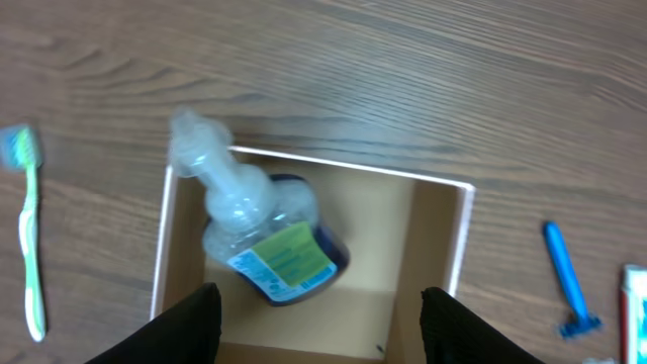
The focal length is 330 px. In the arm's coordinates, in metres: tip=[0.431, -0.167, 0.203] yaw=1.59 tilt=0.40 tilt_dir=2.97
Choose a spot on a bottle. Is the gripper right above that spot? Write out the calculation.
Bottle: pixel (266, 237)
Going straight down, the gripper lands at: (309, 226)
Gap right in the picture ≈ -0.026 m
Gap up in the picture ≈ -0.006 m
Picture right, in the arm's axes = (cos(yaw), sin(yaw)) = (cos(1.59), sin(1.59)) = (-0.019, 1.000)
Picture up, in the arm's axes = (-sin(yaw), cos(yaw)) = (-1.000, -0.019)
Move = gap right * picture right + gap up * picture up = -0.026 * (-0.019, 1.000) + (-0.006) * (-1.000, -0.019) = (0.006, -0.026) m
Target = tip + move = (0.431, -0.167) + (0.006, -0.026) = (0.437, -0.193) m
Distance to move = sqrt(0.006^2 + (-0.026)^2) = 0.027 m
Lined up (within 0.02 m)? 0.027 >= 0.02, so no
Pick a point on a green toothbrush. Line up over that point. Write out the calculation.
Green toothbrush: pixel (21, 156)
Going straight down, the gripper lands at: (309, 226)
Gap right in the picture ≈ -0.243 m
Gap up in the picture ≈ 0.044 m
Picture right, in the arm's axes = (cos(yaw), sin(yaw)) = (cos(1.59), sin(1.59)) = (-0.019, 1.000)
Picture up, in the arm's axes = (-sin(yaw), cos(yaw)) = (-1.000, -0.019)
Move = gap right * picture right + gap up * picture up = -0.243 * (-0.019, 1.000) + 0.044 * (-1.000, -0.019) = (-0.039, -0.244) m
Target = tip + move = (0.431, -0.167) + (-0.039, -0.244) = (0.392, -0.411) m
Distance to move = sqrt((-0.039)^2 + (-0.244)^2) = 0.247 m
Lined up to begin with (within 0.02 m)? 0.247 >= 0.02, so no
